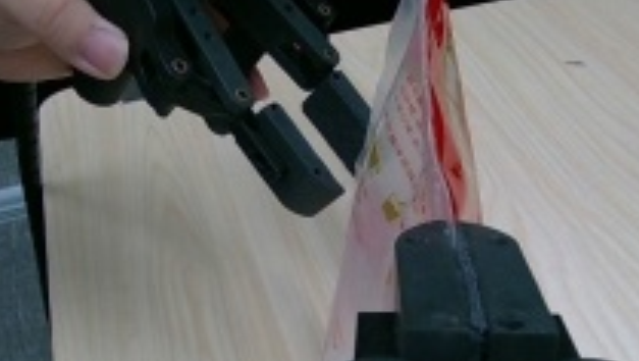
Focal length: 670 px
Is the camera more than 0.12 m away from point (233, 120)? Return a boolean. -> True
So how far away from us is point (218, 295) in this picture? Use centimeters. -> About 35.0 cm.
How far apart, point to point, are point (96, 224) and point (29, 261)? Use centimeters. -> About 90.4 cm.
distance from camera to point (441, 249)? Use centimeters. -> About 10.3 cm.
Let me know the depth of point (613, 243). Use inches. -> About 14.0 in.
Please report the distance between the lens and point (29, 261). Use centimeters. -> About 121.2 cm.
